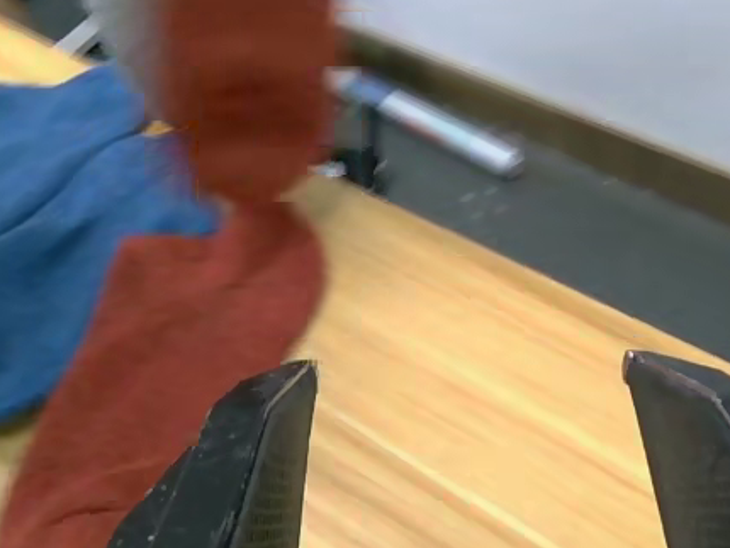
Estimate how far from the lens the point at x=303, y=469 is. Answer: The distance from the camera to the point at x=303, y=469 is 9.6 cm.
Estimate how far from the lens the point at x=253, y=452 is. Answer: The distance from the camera to the point at x=253, y=452 is 7.3 cm.
Estimate how far from the lens the point at x=457, y=296 is. Answer: The distance from the camera to the point at x=457, y=296 is 27.6 cm.
Estimate how far from the lens the point at x=73, y=192 is. Answer: The distance from the camera to the point at x=73, y=192 is 33.1 cm.
